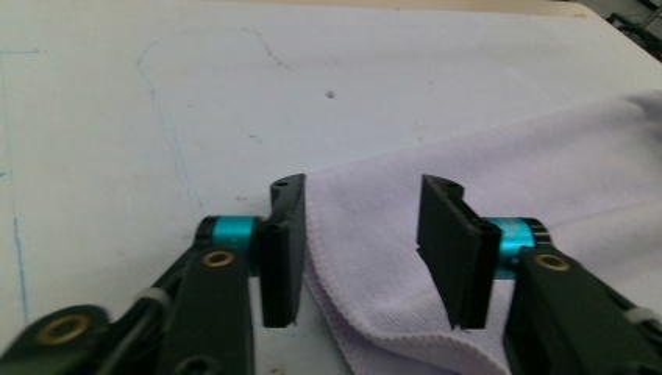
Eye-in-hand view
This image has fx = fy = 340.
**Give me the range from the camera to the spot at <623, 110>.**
About 28.4 centimeters.

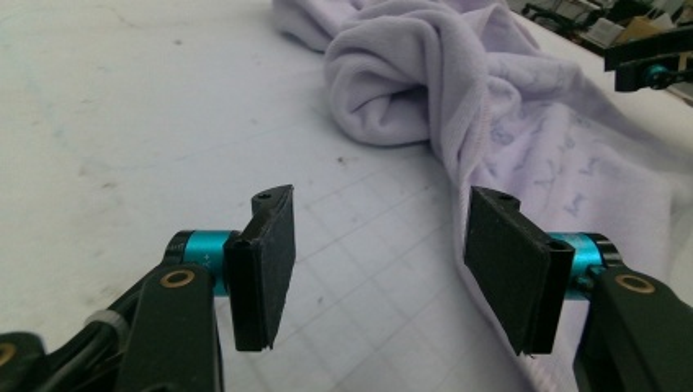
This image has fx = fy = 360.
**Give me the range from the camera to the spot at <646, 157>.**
About 30.2 centimeters.

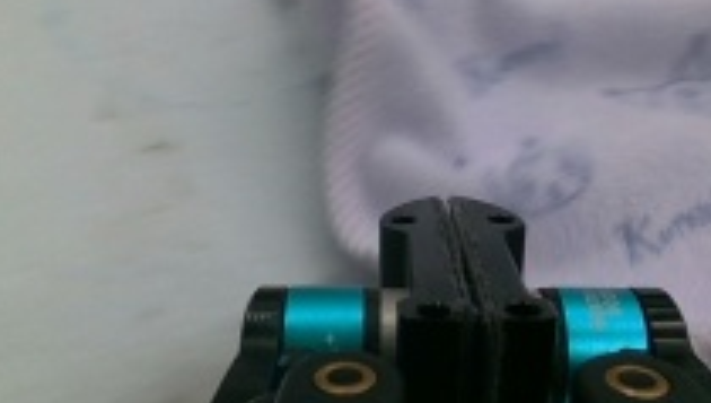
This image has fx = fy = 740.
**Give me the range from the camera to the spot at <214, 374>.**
About 12.0 centimeters.

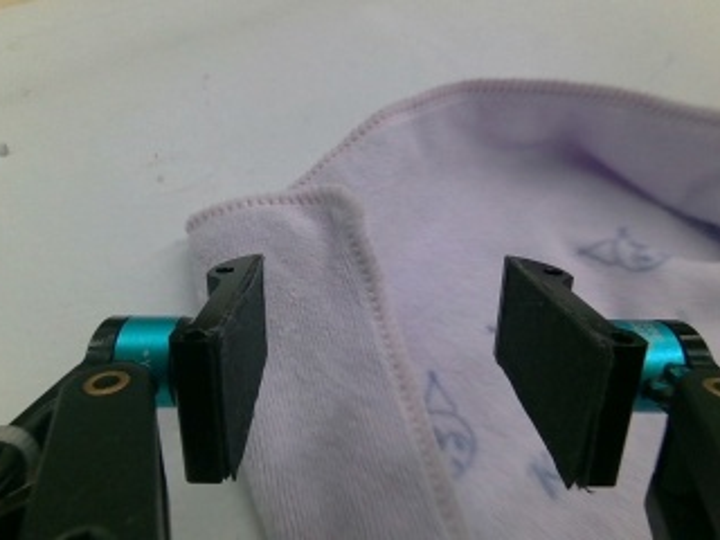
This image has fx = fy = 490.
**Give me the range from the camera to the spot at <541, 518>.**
About 12.8 centimeters.

